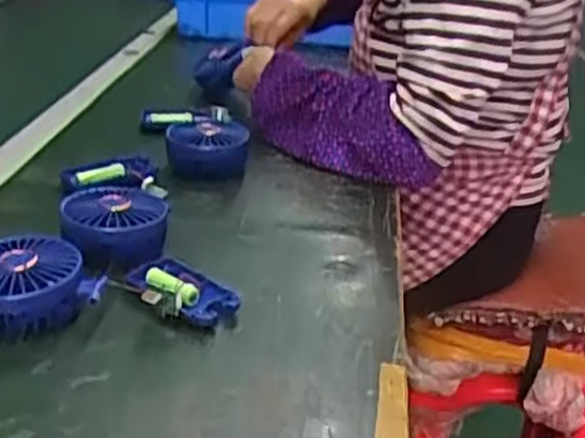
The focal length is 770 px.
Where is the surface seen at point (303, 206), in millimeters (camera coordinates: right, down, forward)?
(10, -12, 749)

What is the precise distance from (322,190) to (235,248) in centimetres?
16.3

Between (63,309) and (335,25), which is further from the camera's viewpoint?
(335,25)

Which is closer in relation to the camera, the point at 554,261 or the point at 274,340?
the point at 274,340

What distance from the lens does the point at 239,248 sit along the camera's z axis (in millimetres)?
673

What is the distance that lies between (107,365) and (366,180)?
0.38 metres

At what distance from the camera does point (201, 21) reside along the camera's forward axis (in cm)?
118.8

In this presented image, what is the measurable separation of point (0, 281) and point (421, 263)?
21.09 inches

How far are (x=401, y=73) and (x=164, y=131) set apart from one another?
25.8 cm

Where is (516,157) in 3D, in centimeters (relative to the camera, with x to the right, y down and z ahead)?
(27.2, -7.5, 92.7)

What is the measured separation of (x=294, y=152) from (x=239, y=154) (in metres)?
0.08

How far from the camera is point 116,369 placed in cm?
52.4

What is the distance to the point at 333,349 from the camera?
55.9cm

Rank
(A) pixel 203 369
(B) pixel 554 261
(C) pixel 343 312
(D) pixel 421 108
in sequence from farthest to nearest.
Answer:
(B) pixel 554 261, (D) pixel 421 108, (C) pixel 343 312, (A) pixel 203 369

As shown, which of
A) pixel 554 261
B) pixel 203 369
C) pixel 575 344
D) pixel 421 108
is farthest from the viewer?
pixel 554 261

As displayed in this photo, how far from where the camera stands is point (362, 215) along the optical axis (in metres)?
0.75

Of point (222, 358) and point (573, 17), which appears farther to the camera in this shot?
point (573, 17)

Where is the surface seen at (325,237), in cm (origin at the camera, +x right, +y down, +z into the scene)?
(3.1, 1.7, 70.9)

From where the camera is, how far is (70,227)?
61.6cm

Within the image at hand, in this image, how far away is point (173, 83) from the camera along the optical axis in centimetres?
96.8

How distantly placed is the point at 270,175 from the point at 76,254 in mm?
287

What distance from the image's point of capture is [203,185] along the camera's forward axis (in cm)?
76.1

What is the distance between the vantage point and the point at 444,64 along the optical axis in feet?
2.54
